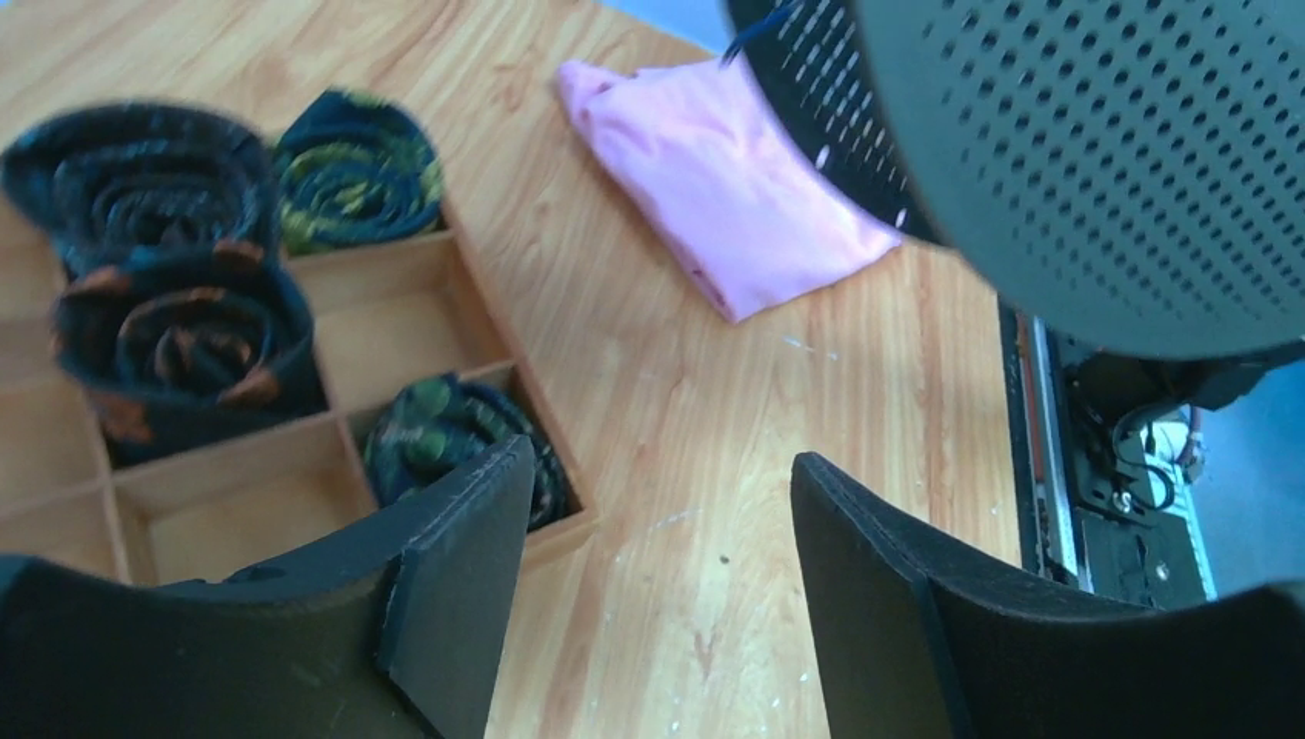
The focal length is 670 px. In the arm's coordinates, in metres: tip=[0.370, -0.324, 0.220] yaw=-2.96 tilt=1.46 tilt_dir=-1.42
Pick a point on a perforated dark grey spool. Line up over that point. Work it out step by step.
Perforated dark grey spool: at (1094, 122)
Spot straight below the gripper: (557, 645)
Offset right in the image ≈ 0.047 m
Offset up in the image ≈ 0.022 m
Image right, in the arm's axes = (cos(yaw), sin(yaw)) = (cos(-2.96), sin(-2.96)) = (-0.984, -0.181)
Image up, in the arm's axes = (-sin(yaw), cos(yaw)) = (0.181, -0.984)
Move = offset right × image right + offset up × image up = 0.047 × (-0.984, -0.181) + 0.022 × (0.181, -0.984) = (-0.042, -0.030) m
New position = tip + move = (0.370, -0.324) + (-0.042, -0.030) = (0.328, -0.354) m
Length of the move = √((-0.042)² + (-0.030)²) = 0.052 m
Lined up to begin with (within 0.02 m)? 0.052 ≥ 0.02, so no
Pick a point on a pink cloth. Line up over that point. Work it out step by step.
Pink cloth: at (768, 237)
Spot straight below the gripper: (557, 645)
Offset right in the image ≈ 0.113 m
Offset up in the image ≈ 0.265 m
Image right, in the arm's axes = (cos(yaw), sin(yaw)) = (cos(-2.96), sin(-2.96)) = (-0.984, -0.181)
Image up, in the arm's axes = (-sin(yaw), cos(yaw)) = (0.181, -0.984)
Move = offset right × image right + offset up × image up = 0.113 × (-0.984, -0.181) + 0.265 × (0.181, -0.984) = (-0.063, -0.281) m
New position = tip + move = (0.370, -0.324) + (-0.063, -0.281) = (0.307, -0.605) m
Length of the move = √((-0.063)² + (-0.281)²) = 0.288 m
Lined up to begin with (within 0.02 m)? 0.288 ≥ 0.02, so no
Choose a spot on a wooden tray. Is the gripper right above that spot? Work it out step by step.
Wooden tray: at (174, 519)
Spot straight below the gripper: (557, 645)
Offset right in the image ≈ -0.173 m
Offset up in the image ≈ 0.036 m
Image right, in the arm's axes = (cos(yaw), sin(yaw)) = (cos(-2.96), sin(-2.96)) = (-0.984, -0.181)
Image up, in the arm's axes = (-sin(yaw), cos(yaw)) = (0.181, -0.984)
Move = offset right × image right + offset up × image up = -0.173 × (-0.984, -0.181) + 0.036 × (0.181, -0.984) = (0.177, -0.004) m
New position = tip + move = (0.370, -0.324) + (0.177, -0.004) = (0.547, -0.328) m
Length of the move = √(0.177² + (-0.004)²) = 0.177 m
Lined up (within 0.02 m)? 0.177 ≥ 0.02, so no
